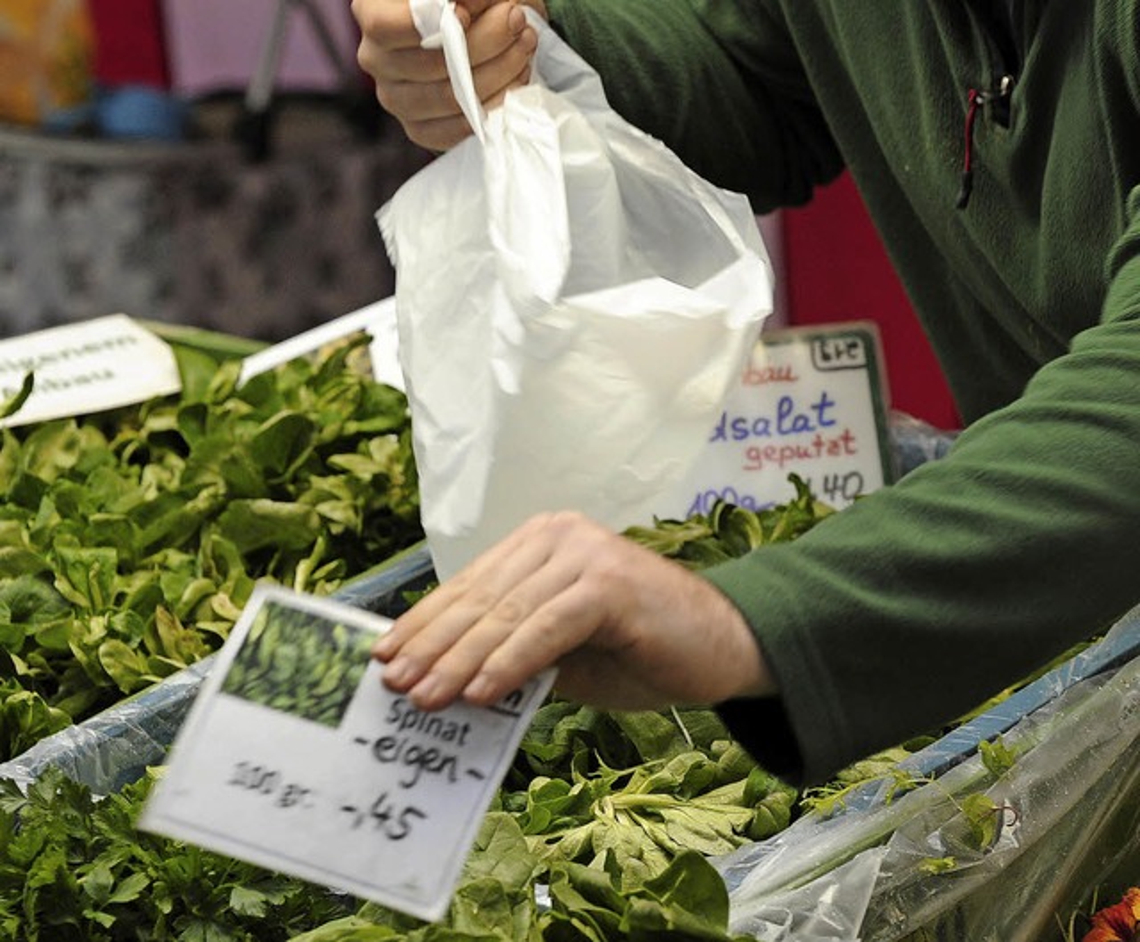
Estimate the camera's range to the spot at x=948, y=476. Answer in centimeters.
127.9 centimeters.

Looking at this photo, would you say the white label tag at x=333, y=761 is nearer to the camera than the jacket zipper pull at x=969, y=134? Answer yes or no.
Yes.

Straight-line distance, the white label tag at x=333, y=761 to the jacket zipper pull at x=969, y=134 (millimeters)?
630 millimeters.

